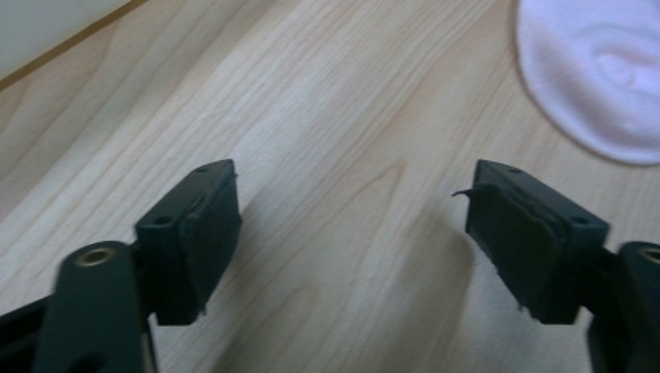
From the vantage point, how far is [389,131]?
12.0cm

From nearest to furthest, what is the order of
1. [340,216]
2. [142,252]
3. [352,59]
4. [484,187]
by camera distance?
[142,252] → [484,187] → [340,216] → [352,59]

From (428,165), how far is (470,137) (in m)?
0.020

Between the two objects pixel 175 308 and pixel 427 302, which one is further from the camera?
pixel 427 302

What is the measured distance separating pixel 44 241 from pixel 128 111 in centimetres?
4.9

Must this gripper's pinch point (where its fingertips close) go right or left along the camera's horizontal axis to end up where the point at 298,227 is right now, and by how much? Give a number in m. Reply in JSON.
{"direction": "left", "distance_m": 0.020}

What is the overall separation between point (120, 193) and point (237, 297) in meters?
0.051

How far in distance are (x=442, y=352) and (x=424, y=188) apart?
0.160 ft

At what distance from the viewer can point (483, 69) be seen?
0.439 ft

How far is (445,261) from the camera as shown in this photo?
0.336 ft

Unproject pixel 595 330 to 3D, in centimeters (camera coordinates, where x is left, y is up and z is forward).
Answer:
(-5.0, -2.7, 6.3)

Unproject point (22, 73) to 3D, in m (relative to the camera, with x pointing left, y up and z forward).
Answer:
(0.110, 0.040, 0.120)

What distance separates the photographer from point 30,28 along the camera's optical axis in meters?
0.113

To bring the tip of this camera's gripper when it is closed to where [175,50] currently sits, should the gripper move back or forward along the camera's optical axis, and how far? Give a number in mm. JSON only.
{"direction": "forward", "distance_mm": 18}

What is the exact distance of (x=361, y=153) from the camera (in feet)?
0.380

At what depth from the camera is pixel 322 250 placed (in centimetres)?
10.2

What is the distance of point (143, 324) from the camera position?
0.051 metres

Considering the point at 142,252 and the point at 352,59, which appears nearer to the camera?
the point at 142,252

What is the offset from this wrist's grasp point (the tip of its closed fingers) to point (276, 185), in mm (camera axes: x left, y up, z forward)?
(27, 2, -2)

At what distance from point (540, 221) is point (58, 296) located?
87mm

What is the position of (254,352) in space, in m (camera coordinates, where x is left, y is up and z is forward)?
(0.020, -0.044, 0.090)

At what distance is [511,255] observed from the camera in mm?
77

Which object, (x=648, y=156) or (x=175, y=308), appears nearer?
(x=175, y=308)

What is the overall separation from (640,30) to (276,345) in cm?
19.5

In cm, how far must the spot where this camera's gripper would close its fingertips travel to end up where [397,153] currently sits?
2.0

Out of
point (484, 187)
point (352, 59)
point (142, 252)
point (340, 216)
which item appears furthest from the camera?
point (352, 59)

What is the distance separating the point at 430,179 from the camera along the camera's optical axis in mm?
113
